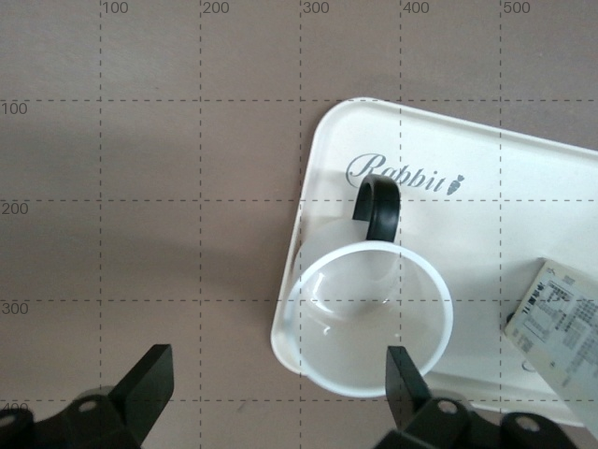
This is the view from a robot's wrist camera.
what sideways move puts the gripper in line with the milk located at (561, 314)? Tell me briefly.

19.1 cm right or so.

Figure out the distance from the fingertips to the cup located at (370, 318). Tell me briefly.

14.2 cm in a straight line.

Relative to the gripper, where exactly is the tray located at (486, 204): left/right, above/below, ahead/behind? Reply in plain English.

To get to the tray located at (486, 204): 15.1 cm right, 7.0 cm up and 11.7 cm forward.

